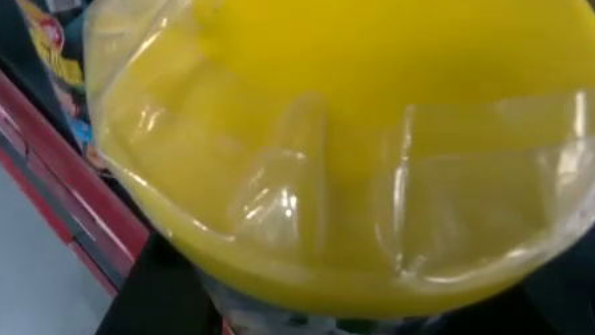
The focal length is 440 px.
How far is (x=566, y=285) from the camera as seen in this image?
1.181 ft

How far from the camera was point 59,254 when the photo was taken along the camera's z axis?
118.2 centimetres

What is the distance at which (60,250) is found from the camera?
1187 millimetres

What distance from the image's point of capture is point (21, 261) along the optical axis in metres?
1.169

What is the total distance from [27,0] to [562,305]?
41.1 centimetres

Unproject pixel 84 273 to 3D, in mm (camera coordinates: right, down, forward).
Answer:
(-586, 291, 1167)

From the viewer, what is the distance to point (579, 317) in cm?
34.8

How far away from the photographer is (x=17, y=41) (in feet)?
1.414

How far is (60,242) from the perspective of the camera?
1.196 meters

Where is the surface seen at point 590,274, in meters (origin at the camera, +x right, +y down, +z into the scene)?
(0.232, 0.085, 0.368)

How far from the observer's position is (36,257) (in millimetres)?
1175

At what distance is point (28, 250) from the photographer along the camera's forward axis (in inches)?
46.53

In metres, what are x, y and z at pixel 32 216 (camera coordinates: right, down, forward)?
(-0.773, 0.142, 1.222)

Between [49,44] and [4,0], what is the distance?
321mm
